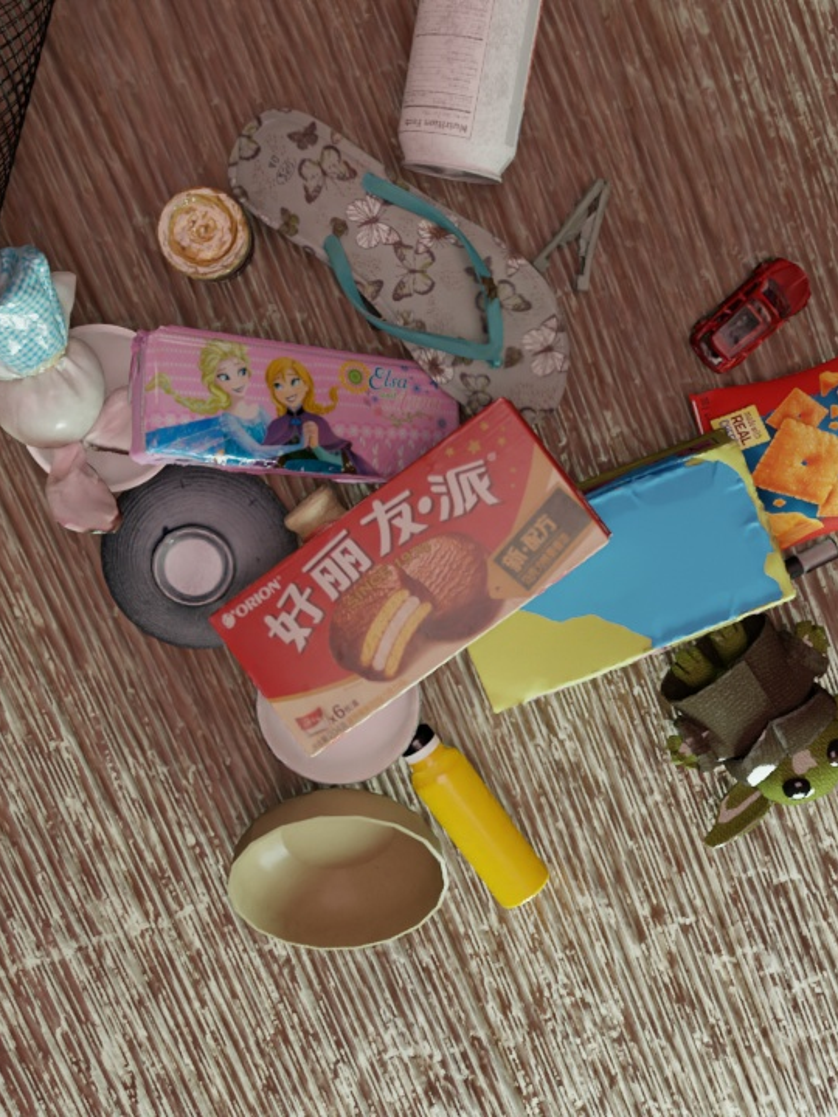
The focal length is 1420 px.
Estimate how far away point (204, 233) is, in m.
0.881
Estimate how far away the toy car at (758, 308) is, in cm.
97.6
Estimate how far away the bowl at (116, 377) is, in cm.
95.5
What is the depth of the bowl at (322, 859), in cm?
99.8
